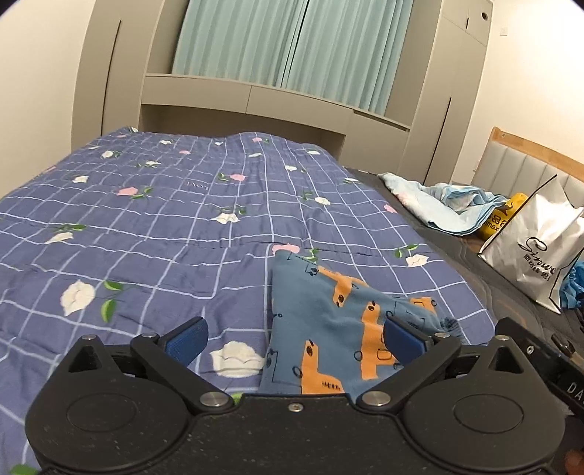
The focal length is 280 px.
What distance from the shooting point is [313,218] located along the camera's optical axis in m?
0.542

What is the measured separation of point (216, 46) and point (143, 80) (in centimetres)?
70.3

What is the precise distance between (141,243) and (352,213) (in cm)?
46.0

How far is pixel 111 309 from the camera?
23.7cm

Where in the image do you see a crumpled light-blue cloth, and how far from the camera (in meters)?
[444,209], 0.977 meters

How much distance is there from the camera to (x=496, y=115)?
153.3 cm

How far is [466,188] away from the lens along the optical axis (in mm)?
1014

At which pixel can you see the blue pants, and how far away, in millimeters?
(331, 323), 246 millimeters

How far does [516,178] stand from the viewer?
1.184 m

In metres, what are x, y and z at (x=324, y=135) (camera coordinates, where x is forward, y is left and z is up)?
(1.889, -0.227, 0.737)

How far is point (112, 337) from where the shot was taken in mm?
212

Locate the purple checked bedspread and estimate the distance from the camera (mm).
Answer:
(163,227), 417 mm

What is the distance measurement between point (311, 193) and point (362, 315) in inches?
18.19

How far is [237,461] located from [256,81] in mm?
2290

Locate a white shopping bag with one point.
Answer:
(540,249)

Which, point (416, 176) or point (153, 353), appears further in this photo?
point (416, 176)

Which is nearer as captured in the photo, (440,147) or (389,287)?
(389,287)

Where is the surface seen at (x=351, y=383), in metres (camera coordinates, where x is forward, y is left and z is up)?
(0.202, -0.049, -0.120)

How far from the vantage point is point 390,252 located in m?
0.497

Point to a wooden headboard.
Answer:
[533,164]

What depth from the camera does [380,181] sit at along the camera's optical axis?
50.29 inches
